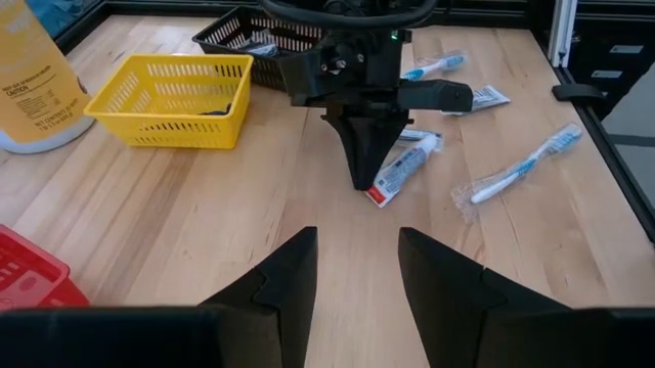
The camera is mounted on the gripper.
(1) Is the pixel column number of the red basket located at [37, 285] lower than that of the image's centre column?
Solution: yes
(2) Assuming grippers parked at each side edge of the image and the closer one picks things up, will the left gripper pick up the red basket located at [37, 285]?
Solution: yes
